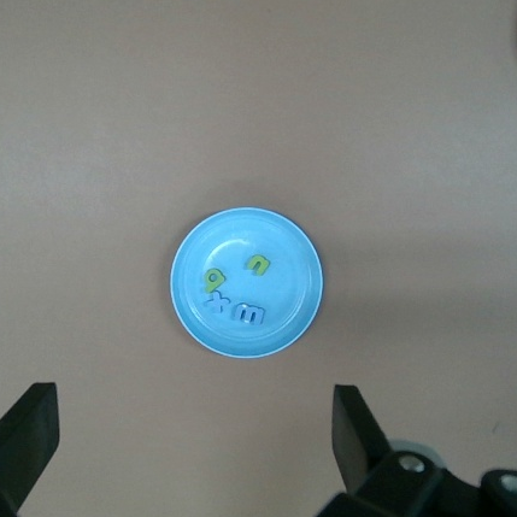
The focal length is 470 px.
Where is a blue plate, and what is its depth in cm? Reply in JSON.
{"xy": [246, 281], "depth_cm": 63.4}
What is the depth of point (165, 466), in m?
0.655
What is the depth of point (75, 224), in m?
0.634
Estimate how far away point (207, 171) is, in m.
0.631
